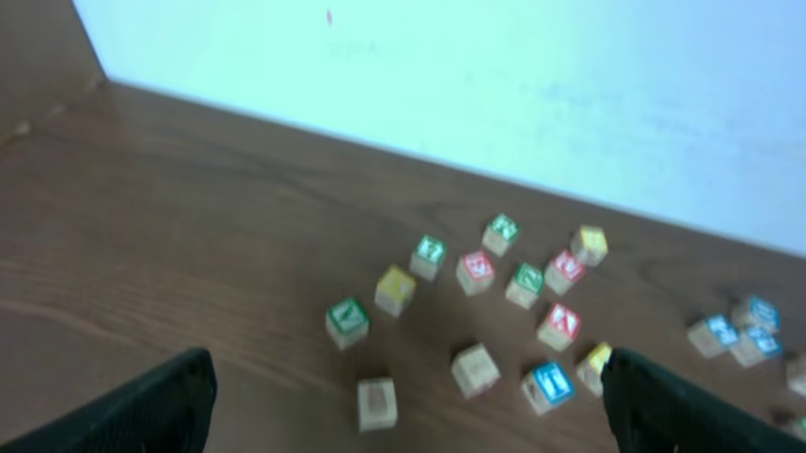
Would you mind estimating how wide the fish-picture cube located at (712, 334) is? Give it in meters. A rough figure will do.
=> 0.04
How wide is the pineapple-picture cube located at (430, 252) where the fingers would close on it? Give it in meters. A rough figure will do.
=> 0.03
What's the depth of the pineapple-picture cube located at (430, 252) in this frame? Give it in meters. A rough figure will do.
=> 0.45
